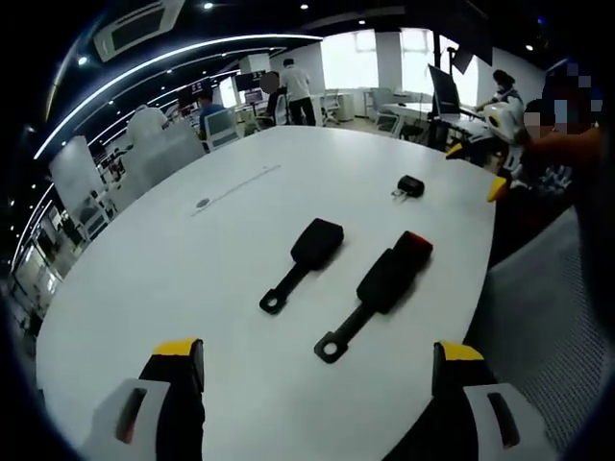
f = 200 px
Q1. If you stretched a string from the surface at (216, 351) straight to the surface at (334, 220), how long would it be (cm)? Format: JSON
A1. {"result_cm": 27.4}

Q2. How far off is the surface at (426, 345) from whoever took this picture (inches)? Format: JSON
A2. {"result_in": 7.4}

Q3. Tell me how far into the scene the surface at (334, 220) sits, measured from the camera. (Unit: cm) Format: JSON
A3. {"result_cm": 34.8}

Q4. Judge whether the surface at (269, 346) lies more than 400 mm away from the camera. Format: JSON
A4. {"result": false}

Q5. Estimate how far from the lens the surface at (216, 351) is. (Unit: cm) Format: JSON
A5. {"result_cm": 20.6}

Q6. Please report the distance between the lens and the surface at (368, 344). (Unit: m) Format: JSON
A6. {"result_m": 0.201}

